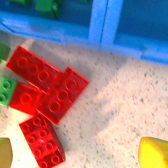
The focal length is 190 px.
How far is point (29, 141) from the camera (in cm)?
22.0
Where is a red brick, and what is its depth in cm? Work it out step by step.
Pixel: (41, 140)
Edges: (31, 118), (55, 165)
Apparent size = √((55 − 31)² + (165 − 118)²) = 53 px
Real size ≈ 6.1 cm
Distance from the camera = focal length × real size / apparent size = 190 × 6.1 / 53 = 21.9 cm
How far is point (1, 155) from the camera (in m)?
0.081
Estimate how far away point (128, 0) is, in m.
0.241
